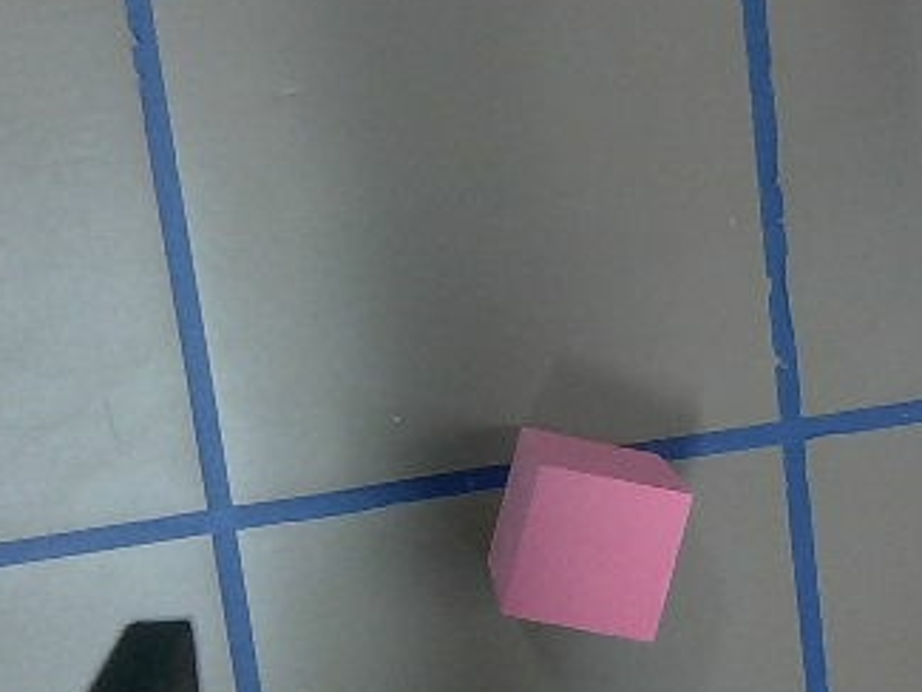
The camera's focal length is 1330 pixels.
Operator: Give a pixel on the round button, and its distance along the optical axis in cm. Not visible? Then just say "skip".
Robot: skip
